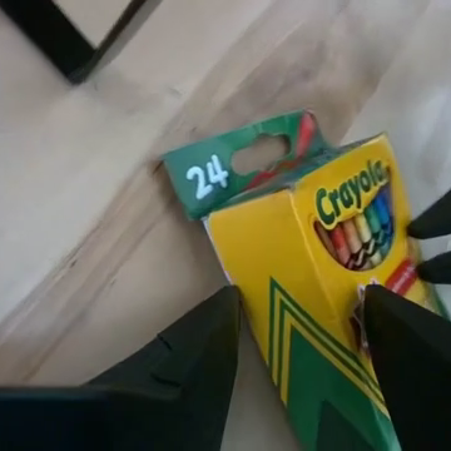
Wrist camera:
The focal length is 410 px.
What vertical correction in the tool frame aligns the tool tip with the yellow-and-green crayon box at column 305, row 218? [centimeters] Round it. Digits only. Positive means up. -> 3
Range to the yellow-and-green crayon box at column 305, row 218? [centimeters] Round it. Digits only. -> 9
